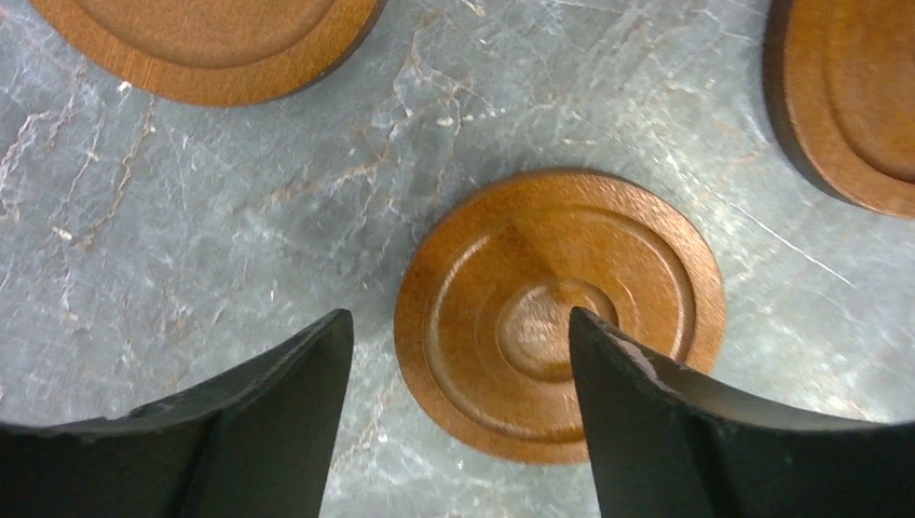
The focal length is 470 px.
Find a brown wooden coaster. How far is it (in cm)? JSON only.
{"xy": [563, 240], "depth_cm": 14.6}
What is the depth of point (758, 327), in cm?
16.6
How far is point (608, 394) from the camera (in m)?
0.110
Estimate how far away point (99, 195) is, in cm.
15.5
